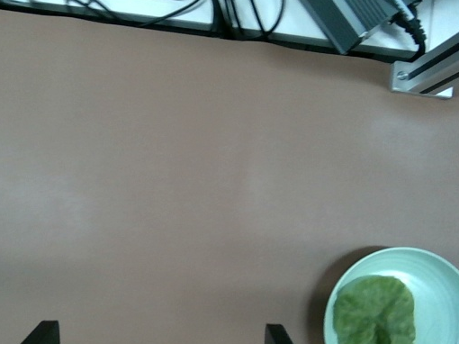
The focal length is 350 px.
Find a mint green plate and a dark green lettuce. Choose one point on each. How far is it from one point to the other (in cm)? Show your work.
Mint green plate: at (445, 282), depth ≈ 43.5 cm
Dark green lettuce: at (374, 320), depth ≈ 43.0 cm
Offset across the image ≈ 10.2 cm
Depth offset = 43.5 − 43.0 = 0.5 cm
Distance = √(offset across the image² + depth offset²) = √(10.2² + 0.5²) = 10.2 cm
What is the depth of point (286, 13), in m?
0.459
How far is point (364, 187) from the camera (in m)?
0.452
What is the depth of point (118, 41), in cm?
45.1
